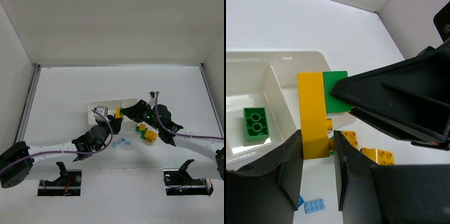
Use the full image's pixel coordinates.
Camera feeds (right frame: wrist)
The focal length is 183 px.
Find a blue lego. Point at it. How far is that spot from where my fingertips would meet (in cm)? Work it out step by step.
Where the fingertips would meet: at (321, 134), depth ≈ 14.9 cm
Blue lego: at (314, 206), depth ≈ 28.0 cm
Ahead = object depth − fingertip depth = 28.0 − 14.9 = 13.1 cm
Right of the fingertips ≈ -1.7 cm
Down from the fingertips ≈ 12.6 cm
Total distance = √(ahead² + right² + down²) = √(13.1² + (-1.7)² + 12.6²) = 18.3 cm
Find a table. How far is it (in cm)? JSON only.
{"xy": [249, 23], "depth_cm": 38.7}
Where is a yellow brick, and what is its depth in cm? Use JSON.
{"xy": [311, 112], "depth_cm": 13.4}
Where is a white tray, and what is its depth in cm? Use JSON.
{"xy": [304, 58], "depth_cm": 30.6}
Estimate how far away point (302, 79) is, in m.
0.137
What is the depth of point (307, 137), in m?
0.132
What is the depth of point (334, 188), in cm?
31.1
